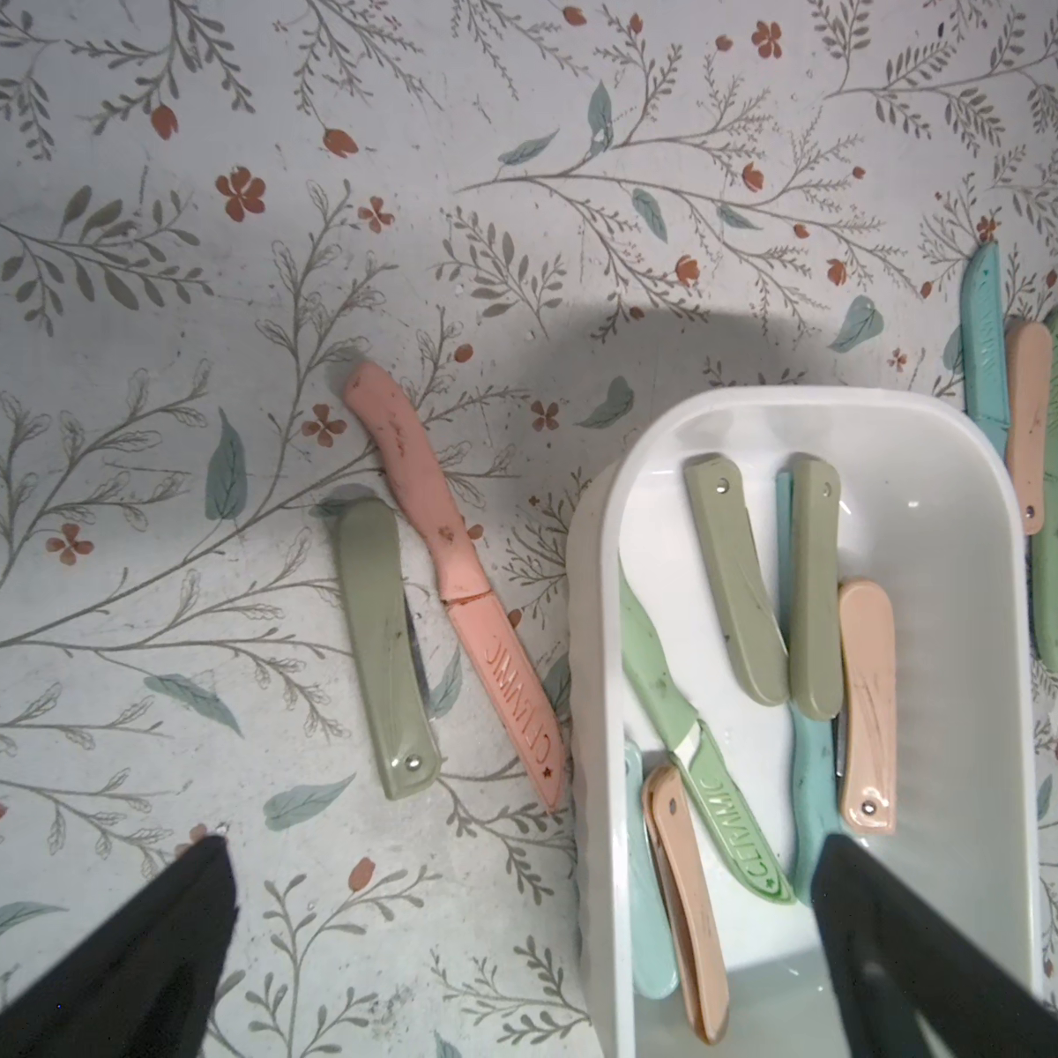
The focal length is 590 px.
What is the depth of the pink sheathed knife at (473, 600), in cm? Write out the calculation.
Real size ≈ 16.5 cm
Endpoints: (361, 365), (563, 787)
Size in the image = sqrt((563 - 361)^2 + (787 - 365)^2) = 468 px
Distance = focal length * real size / size in the image = 590 * 16.5 / 468 = 20.8 cm
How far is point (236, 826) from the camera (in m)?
0.20
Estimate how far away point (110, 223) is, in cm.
19.5
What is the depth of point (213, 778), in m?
0.20
